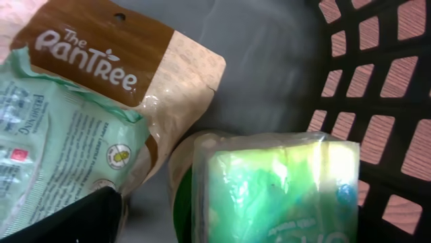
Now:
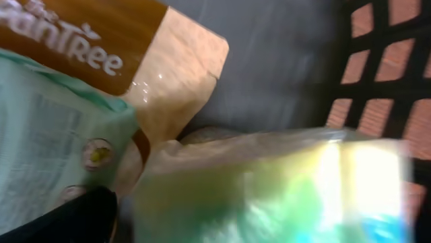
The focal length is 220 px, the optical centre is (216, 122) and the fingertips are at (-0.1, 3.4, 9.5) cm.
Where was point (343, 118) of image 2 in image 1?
[320, 125]
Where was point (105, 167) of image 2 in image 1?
[124, 166]
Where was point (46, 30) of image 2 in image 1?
[78, 54]
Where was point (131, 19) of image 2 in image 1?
[144, 43]
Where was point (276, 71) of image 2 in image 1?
[266, 84]
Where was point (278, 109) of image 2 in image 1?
[267, 117]
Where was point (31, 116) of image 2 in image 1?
[70, 125]
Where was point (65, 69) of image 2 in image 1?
[92, 86]
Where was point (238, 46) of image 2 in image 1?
[233, 63]
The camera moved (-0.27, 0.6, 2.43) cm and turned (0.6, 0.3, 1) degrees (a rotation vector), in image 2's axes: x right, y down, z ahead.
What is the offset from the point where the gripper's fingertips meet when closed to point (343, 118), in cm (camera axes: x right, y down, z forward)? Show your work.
Same point in image 1: (320, 125)
Lens distortion: small
Corrected for the turn = (320, 125) rotated by (-0.6, -0.3, -1) degrees = (319, 125)
Shift in x = 319 − 343 = -24 px
Pixels from centre = 319 − 216 = 103 px
Depth = (focal length × move right − pixels from centre × move ahead) / shift = (220 × (-0.27) − 103 × 2.43) / (-24) = (-59.4 − 250.29) / (-24) = -309.69 / (-24) = 12.9 cm
Right of the camera ≈ 7.6 cm
Down from the camera ≈ -0.2 cm
Offset = (right, down, depth) − fingertips = (7.6, -0.2, 12.9) − (-0.1, 3.4, 9.5) = (7.7, -3.6, 3.4) cm
Would the fingertips close on that exact spot? no
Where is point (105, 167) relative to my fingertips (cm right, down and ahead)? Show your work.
Same point in image 1: (124, 166)
Lens distortion: small, but the parallax is too slight for a reliable depth
Estimated depth ≈ 8.5 cm
Right of the camera = (x − centre x) × depth / focal length = (105 − 216) × 8.5 / 220 = -4.3 cm
Down from the camera = (y − centre y) × depth / focal length = (167 − 122) × 8.5 / 220 = 1.7 cm
Offset = (right, down, depth) − fingertips = (-4.3, 1.7, 8.5) − (-0.1, 3.4, 9.5) = (-4.2, -1.7, -1.0) cm
Would the fingertips close on that exact spot? no
